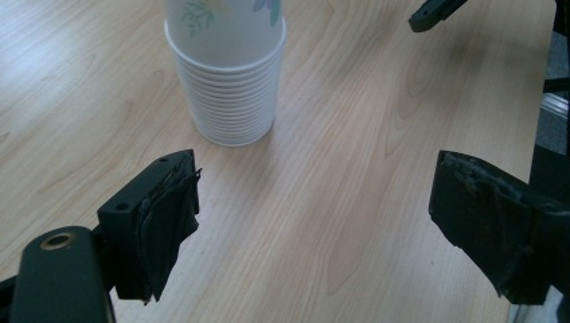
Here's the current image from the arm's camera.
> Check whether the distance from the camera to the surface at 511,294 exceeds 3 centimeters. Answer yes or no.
Yes
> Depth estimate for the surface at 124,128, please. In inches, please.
~9.7 inches
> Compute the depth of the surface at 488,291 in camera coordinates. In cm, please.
~22.2 centimeters
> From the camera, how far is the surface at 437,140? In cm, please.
~27.3 centimeters
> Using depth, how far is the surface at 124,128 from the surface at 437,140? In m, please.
~0.281 meters
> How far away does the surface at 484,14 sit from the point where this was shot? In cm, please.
~35.7 centimeters
